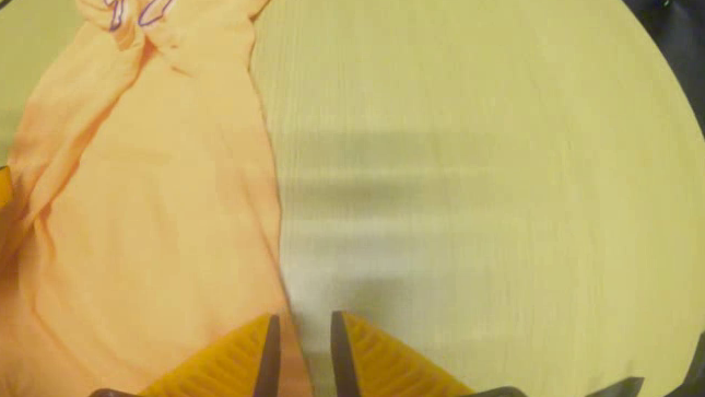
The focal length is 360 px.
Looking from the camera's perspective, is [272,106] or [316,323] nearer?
[316,323]

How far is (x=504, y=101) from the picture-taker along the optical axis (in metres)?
0.230

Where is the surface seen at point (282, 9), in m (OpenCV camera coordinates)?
(-0.056, -0.185, 0.258)

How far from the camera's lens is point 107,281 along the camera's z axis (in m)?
0.173

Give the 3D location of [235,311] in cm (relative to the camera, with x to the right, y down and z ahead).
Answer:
(-6.2, 7.2, 17.6)

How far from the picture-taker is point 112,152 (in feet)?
0.655

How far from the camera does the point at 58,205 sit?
0.184 metres

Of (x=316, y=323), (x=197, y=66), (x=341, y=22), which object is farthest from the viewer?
(x=341, y=22)

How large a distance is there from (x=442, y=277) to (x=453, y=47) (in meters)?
0.193

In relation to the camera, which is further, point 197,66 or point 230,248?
point 197,66

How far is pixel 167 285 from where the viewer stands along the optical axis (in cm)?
17.7

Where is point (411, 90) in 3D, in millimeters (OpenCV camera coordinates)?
(43, -84, 230)

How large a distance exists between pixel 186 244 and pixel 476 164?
0.184 m

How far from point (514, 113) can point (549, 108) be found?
0.115 feet

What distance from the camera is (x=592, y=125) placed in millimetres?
227

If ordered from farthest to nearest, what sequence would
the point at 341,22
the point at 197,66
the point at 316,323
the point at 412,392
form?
the point at 341,22 → the point at 197,66 → the point at 316,323 → the point at 412,392

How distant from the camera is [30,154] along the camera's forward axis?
0.622 feet

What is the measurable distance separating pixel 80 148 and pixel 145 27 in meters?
0.126

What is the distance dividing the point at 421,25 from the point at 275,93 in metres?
0.140

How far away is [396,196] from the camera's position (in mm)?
204

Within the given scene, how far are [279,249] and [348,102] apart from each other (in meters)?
0.117

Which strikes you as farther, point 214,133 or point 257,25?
point 257,25

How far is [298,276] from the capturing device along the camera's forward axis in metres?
0.188
